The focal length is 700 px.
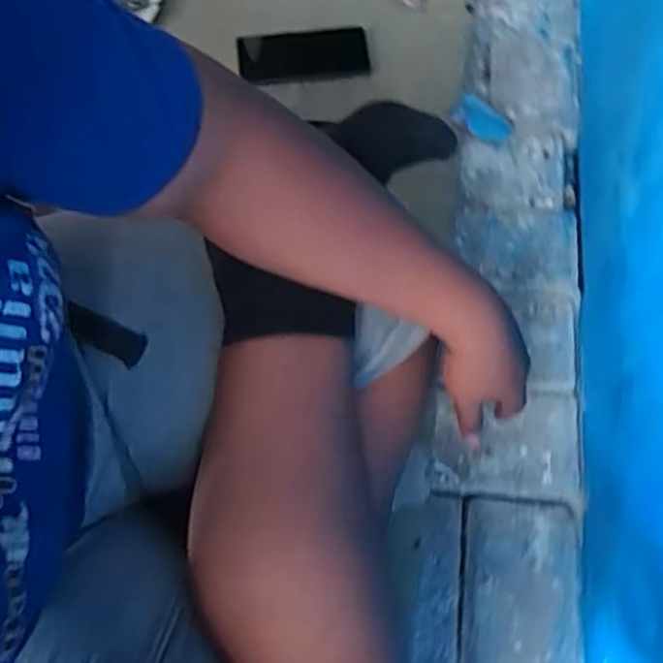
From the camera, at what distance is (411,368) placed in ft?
2.15

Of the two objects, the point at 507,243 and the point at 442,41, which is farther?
the point at 442,41

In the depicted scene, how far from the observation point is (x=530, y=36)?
892 mm

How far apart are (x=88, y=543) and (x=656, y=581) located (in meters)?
0.41

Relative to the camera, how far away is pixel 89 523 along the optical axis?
50.4 cm

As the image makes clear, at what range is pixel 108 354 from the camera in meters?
0.54

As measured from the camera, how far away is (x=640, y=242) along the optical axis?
23.91 inches

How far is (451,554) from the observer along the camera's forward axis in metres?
0.68

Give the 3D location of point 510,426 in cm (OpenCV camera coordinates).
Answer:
(18.0, 9.6, 70.0)

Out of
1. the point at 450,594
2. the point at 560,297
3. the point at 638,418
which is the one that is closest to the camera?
the point at 638,418

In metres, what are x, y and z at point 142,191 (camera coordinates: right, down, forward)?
(-0.113, -0.084, 0.419)

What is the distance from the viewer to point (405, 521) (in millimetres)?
668

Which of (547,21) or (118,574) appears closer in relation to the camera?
(118,574)

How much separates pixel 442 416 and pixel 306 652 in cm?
33.3

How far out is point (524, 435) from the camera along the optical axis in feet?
2.28

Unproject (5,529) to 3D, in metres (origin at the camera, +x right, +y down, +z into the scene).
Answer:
(-0.162, 0.098, 0.345)

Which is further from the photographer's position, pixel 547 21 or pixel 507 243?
pixel 547 21

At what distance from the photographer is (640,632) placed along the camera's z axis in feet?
1.66

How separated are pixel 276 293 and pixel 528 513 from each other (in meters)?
0.34

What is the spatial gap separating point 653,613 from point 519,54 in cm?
67.6

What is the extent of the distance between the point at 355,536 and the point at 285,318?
0.601 ft

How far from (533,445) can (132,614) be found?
41.5cm

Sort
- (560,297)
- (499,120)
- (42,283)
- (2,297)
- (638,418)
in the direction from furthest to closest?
(499,120), (560,297), (638,418), (42,283), (2,297)
